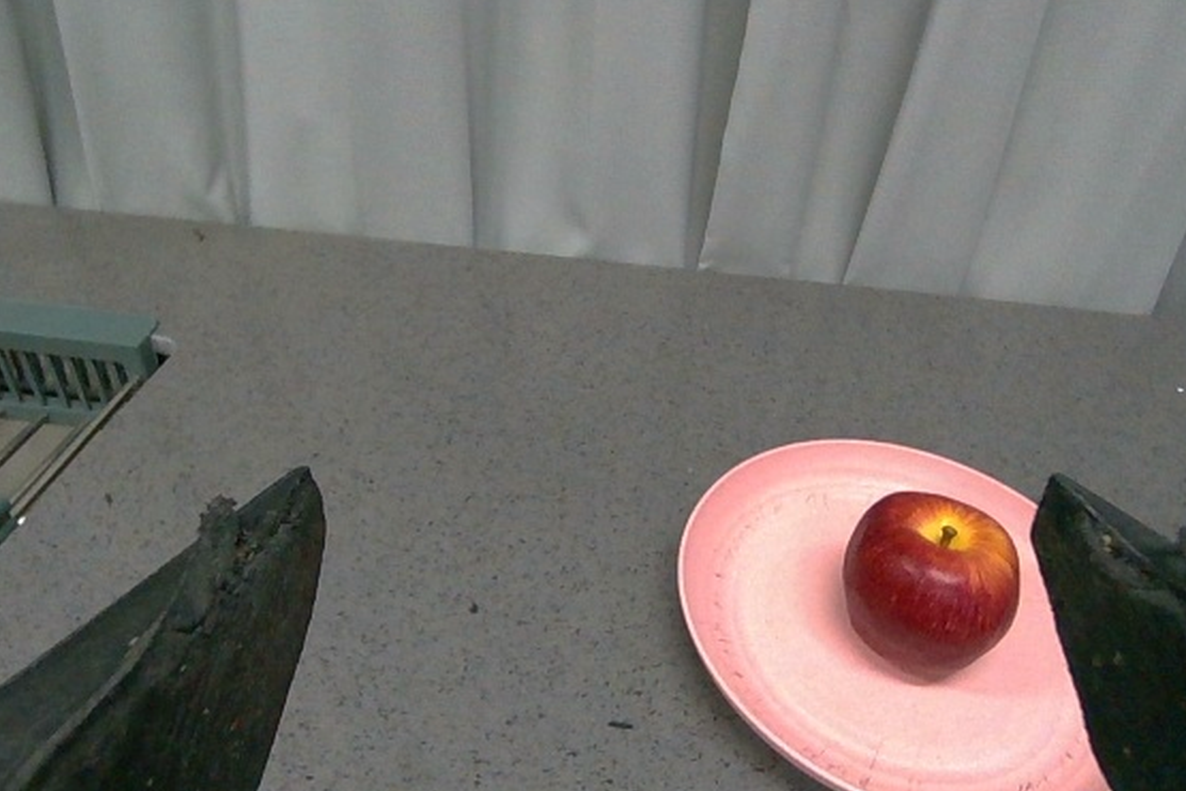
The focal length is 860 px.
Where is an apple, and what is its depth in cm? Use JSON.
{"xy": [928, 580], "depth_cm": 37.4}
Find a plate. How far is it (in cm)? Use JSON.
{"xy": [766, 610], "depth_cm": 43.6}
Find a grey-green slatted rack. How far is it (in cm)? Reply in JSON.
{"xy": [18, 375], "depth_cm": 64.0}
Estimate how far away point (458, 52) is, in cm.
66.8
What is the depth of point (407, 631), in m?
0.419
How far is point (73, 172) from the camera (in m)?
0.782
